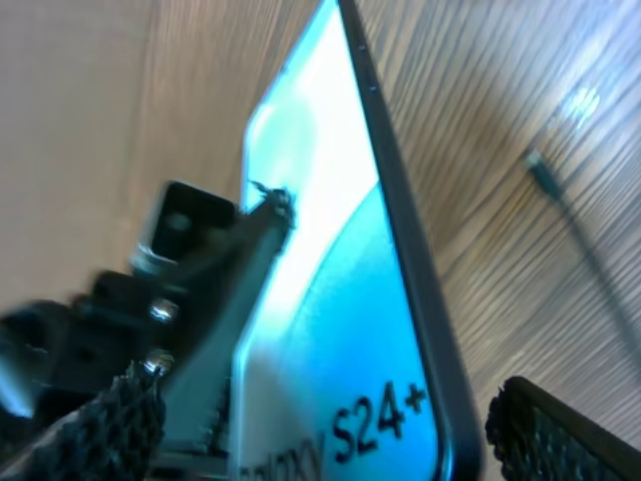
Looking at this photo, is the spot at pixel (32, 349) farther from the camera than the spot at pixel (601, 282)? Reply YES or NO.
NO

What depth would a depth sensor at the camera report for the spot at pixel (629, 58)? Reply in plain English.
I'd say 21.8 centimeters.

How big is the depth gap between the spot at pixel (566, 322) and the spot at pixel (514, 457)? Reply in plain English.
Around 18.0 centimeters, I think.

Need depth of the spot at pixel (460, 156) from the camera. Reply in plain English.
Roughly 28.5 centimeters.

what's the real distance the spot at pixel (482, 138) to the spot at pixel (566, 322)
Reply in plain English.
The distance is about 12.9 centimeters.

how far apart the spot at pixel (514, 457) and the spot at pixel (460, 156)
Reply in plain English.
That's roughly 22.9 centimeters.

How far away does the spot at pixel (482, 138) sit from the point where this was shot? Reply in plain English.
The spot at pixel (482, 138) sits about 27.4 centimeters away.

